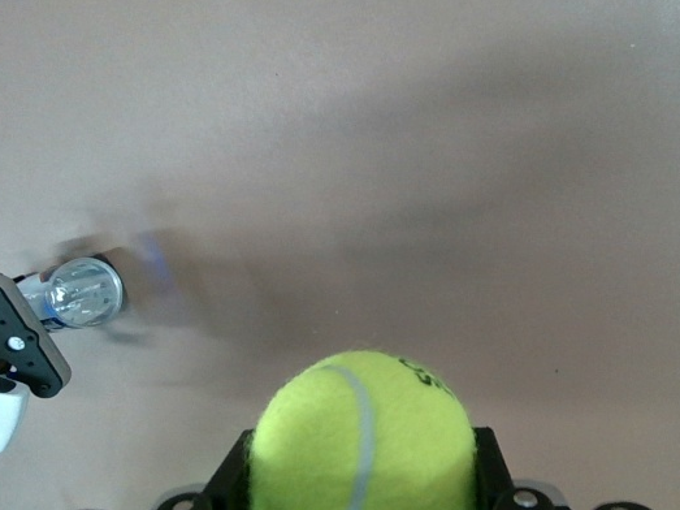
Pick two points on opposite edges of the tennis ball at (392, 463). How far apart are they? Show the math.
True size ≈ 5.6 cm
Edge pixels: (250, 463), (473, 463)
Size in pixels = 473 - 250 = 223 px
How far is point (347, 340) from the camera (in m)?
0.46
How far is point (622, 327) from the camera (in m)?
0.36
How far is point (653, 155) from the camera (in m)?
0.30
